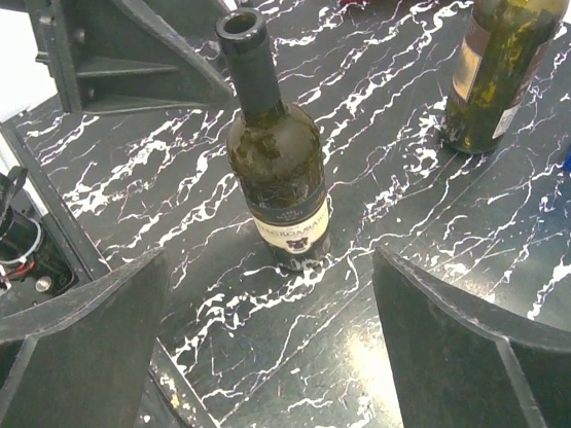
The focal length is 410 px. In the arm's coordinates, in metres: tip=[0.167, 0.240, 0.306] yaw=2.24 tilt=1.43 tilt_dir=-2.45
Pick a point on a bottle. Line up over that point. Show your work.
Bottle: pixel (522, 4)
Spot straight below the gripper: (323, 383)
Gap right in the picture ≈ 0.194 m
Gap up in the picture ≈ 0.257 m
Picture right, in the arm's axes = (cos(yaw), sin(yaw)) = (cos(2.24), sin(2.24)) = (-0.620, 0.784)
Picture up, in the arm's axes = (-sin(yaw), cos(yaw)) = (-0.784, -0.620)
Move = gap right × picture right + gap up × picture up = 0.194 × (-0.620, 0.784) + 0.257 × (-0.784, -0.620) = (-0.322, -0.007) m
New position = tip + move = (0.167, 0.240) + (-0.322, -0.007) = (-0.155, 0.233) m
Length of the move = √((-0.322)² + (-0.007)²) = 0.322 m
Lined up before the move (within 0.02 m)? 0.322 ≥ 0.02, so no
